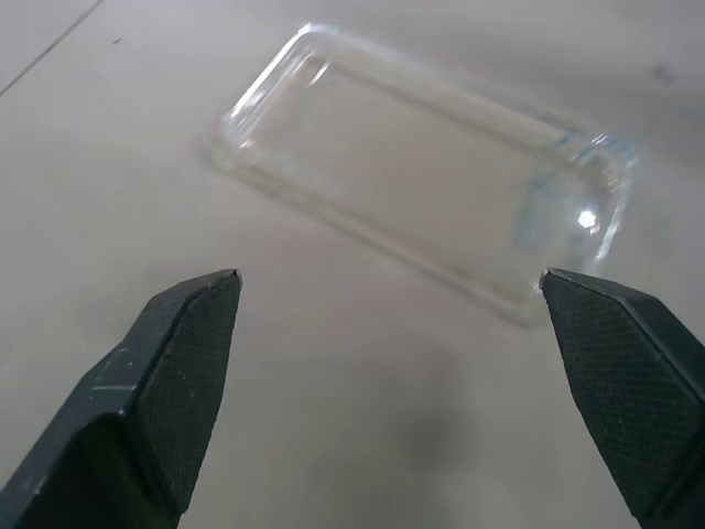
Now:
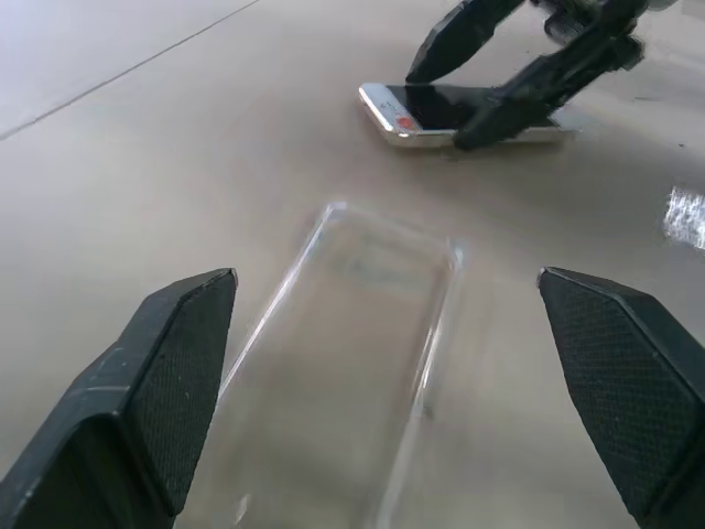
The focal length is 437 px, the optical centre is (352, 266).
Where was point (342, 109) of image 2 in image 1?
out of view
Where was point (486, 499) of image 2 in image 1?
out of view
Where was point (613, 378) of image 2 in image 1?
on the gripper
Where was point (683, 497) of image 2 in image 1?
on the gripper
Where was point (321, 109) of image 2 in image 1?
out of view
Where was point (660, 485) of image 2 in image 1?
on the gripper
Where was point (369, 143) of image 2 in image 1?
out of view
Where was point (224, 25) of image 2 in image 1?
out of view
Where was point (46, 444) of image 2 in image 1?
on the gripper
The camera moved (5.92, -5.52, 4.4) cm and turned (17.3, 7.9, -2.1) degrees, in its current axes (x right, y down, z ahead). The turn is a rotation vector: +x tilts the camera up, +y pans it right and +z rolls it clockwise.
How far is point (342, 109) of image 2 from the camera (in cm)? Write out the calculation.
Match in image 1: out of view, so can't triangulate
Depth ≈ 22.6 cm
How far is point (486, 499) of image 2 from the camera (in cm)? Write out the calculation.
Match in image 1: out of view, so can't triangulate
Depth ≈ 11.3 cm
